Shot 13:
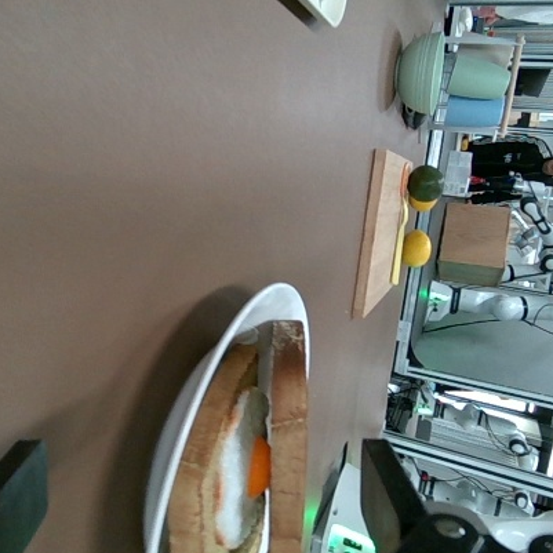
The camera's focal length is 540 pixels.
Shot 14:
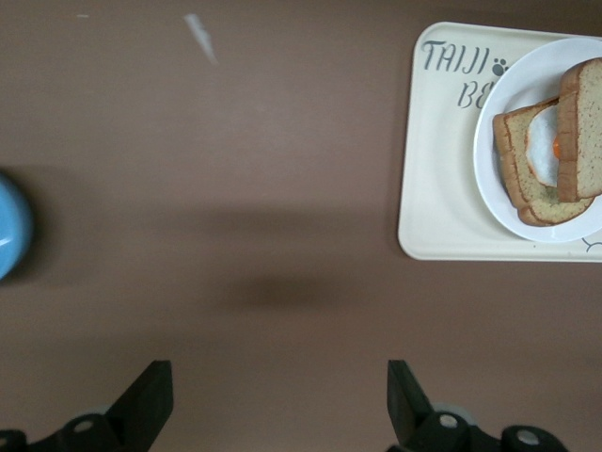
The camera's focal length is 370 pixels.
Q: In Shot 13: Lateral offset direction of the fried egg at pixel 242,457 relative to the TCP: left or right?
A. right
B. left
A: A
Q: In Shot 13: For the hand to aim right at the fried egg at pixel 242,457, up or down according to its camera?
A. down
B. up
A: A
